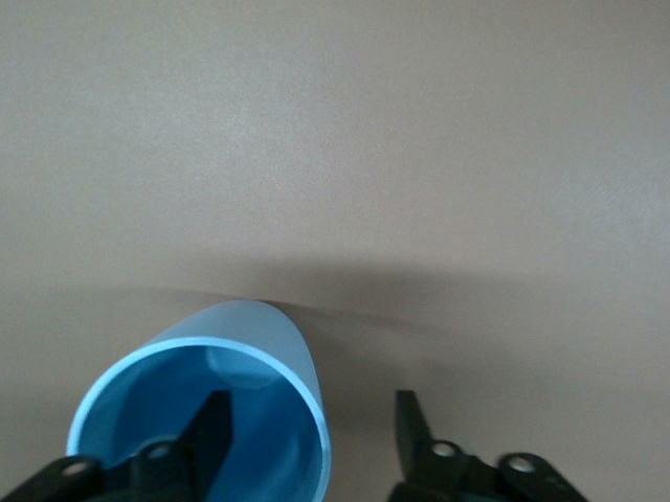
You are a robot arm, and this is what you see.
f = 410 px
* **sideways move to the blue cup at pixel (241,347):** left 2.0 cm
* **Up/down (gripper camera) from the tool axis to the blue cup at pixel (241,347):** up
